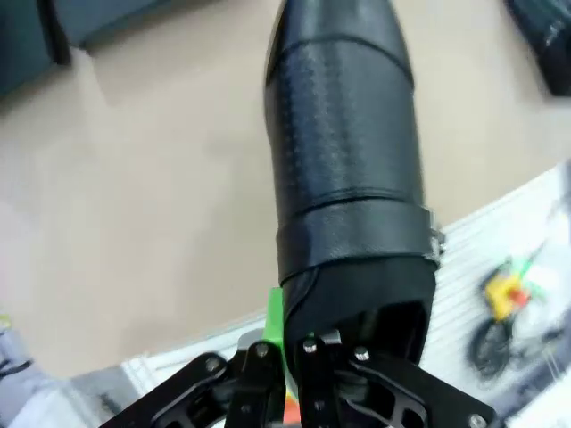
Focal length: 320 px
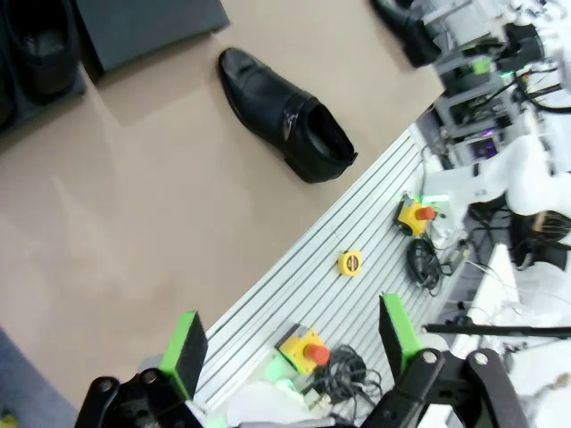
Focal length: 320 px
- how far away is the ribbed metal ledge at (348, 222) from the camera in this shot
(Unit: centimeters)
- 78.7 centimeters or so.
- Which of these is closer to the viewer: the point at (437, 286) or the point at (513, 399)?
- The point at (513, 399), by the look of it.
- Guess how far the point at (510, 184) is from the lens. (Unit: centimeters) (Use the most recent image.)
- It's about 69.9 centimeters away.
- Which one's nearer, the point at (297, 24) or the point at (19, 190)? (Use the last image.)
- The point at (19, 190) sits closer.
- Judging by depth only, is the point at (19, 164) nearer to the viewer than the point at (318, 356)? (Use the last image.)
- Yes
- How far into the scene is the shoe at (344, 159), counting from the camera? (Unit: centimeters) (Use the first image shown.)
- Close to 11.0 centimeters.
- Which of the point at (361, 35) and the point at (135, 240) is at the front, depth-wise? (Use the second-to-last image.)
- Closer: the point at (361, 35)
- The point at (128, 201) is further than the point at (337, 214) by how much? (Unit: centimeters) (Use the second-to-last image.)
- Looks like 24.0 centimeters.
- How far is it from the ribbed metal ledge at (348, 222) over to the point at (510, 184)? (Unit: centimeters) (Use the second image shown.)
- Roughly 44.9 centimeters in a straight line.
